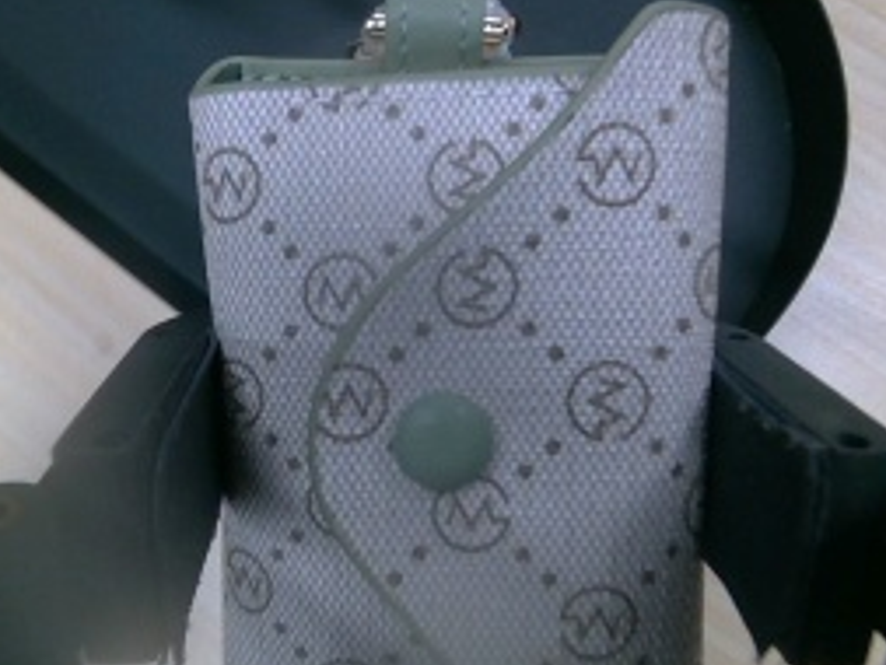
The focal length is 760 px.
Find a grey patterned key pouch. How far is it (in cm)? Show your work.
Position in the image: (460, 197)
Edge pixels: (225, 364), (709, 364)
Apparent span = 709 - 225 = 484 px
True span ≈ 5.2 cm
Distance from the camera = focal length × true span / apparent span = 760 × 5.2 / 484 = 8.2 cm
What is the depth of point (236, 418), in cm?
8.6
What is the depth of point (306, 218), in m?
0.079
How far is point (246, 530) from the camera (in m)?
0.086
